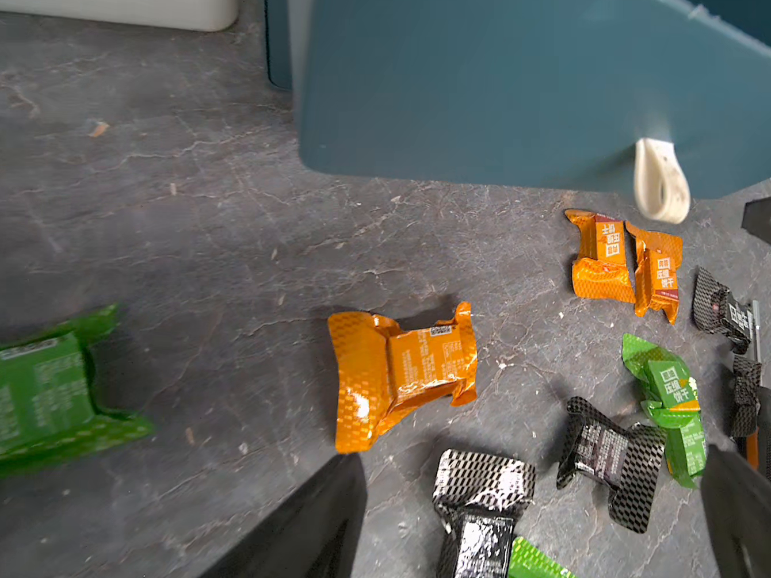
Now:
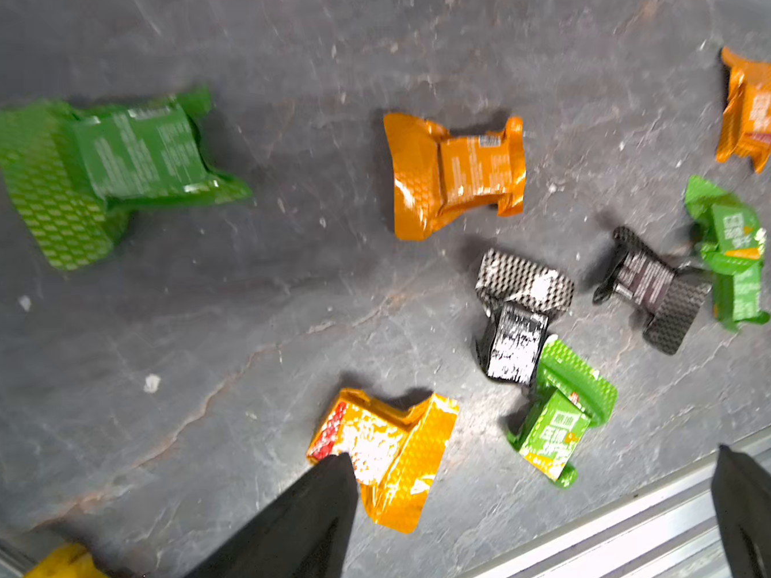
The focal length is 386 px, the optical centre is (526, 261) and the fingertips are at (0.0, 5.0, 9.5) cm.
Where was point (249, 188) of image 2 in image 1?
[149, 422]
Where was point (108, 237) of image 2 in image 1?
out of view
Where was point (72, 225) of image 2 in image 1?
out of view
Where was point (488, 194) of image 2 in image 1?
[440, 384]
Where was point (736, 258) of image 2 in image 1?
[680, 412]
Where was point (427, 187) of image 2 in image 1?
[375, 388]
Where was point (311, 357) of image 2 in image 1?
out of view
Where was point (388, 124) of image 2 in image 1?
[333, 325]
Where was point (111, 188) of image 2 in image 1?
out of view
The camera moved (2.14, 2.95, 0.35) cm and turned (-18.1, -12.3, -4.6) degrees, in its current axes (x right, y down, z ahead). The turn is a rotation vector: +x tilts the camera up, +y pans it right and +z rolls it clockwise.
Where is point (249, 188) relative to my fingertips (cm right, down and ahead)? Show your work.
In image 1: (149, 422)
Lens distortion: small, but non-square pixels can throw off triangulation
Estimated depth ≈ 19.8 cm
Right of the camera ≈ -14.3 cm
Down from the camera ≈ -3.5 cm
Offset = (right, down, depth) - fingertips = (-14.3, -3.5, 19.8) - (0.0, 5.0, 9.5) = (-14.3, -8.5, 10.3) cm
Between the fingers? no
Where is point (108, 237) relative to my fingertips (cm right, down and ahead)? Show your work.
In image 1: out of view, so can't triangulate
Estimated depth ≈ 17.4 cm
Right of the camera = (x - centre x) × depth / focal length = (108 - 526) × 17.4 / 386 = -18.8 cm
Down from the camera = (y - centre y) × depth / focal length = (237 - 261) × 17.4 / 386 = -1.1 cm
Offset = (right, down, depth) - fingertips = (-18.8, -1.1, 17.4) - (0.0, 5.0, 9.5) = (-18.8, -6.1, 7.9) cm
Between the fingers? no
